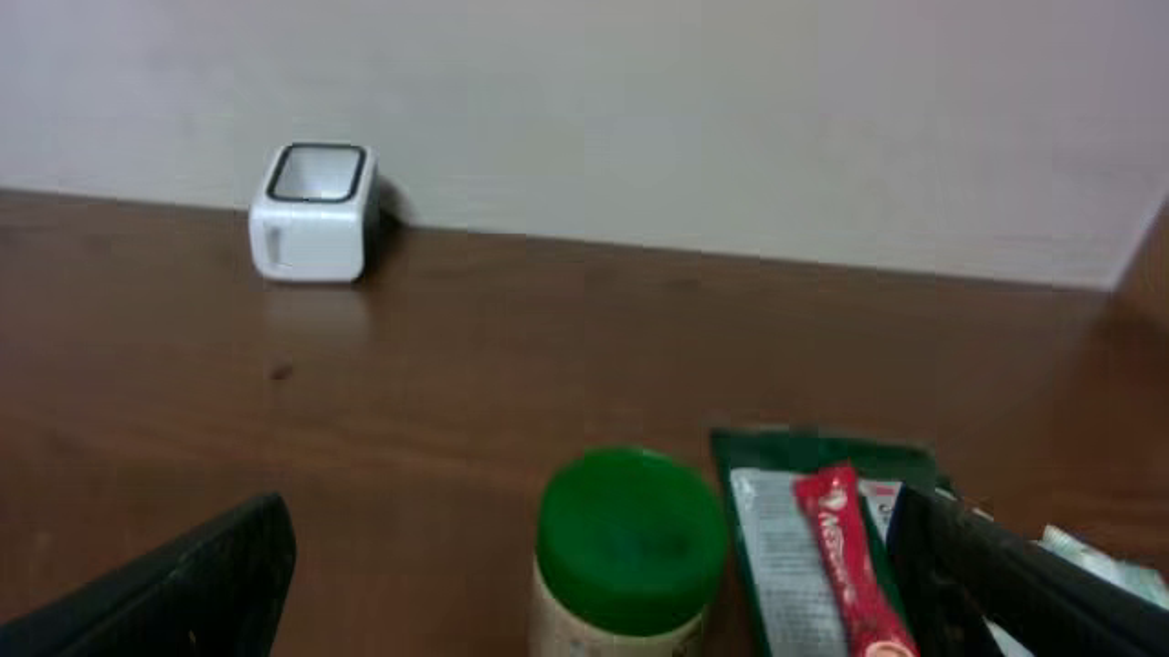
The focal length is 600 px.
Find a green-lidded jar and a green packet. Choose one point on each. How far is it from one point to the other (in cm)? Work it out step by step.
Green-lidded jar: at (636, 530), depth ≈ 20.2 cm
Green packet: at (777, 493), depth ≈ 32.2 cm
Gap in the image plane ≈ 9.1 cm
Depth gap = 32.2 - 20.2 = 12.0 cm
Total distance = √(gap in the image plane² + depth gap²) = √(9.1² + 12.0²) = 15.1 cm
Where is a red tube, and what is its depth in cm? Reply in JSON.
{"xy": [844, 559], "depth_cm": 27.3}
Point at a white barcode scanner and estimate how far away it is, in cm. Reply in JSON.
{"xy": [315, 212], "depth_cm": 46.7}
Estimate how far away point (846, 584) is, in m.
0.26
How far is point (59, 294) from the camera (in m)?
0.45
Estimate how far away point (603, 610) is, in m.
0.19
